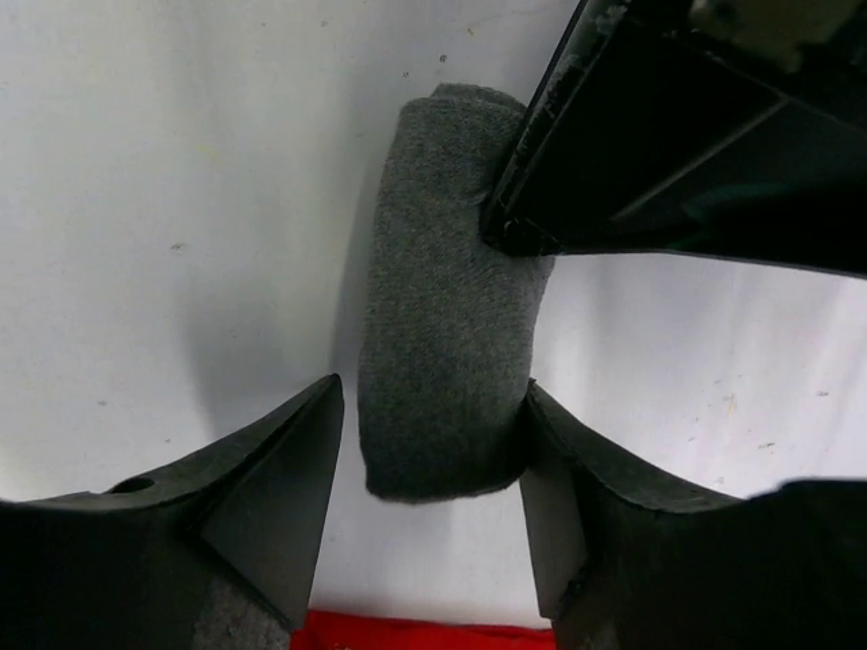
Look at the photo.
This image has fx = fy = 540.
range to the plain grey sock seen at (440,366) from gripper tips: 3 centimeters
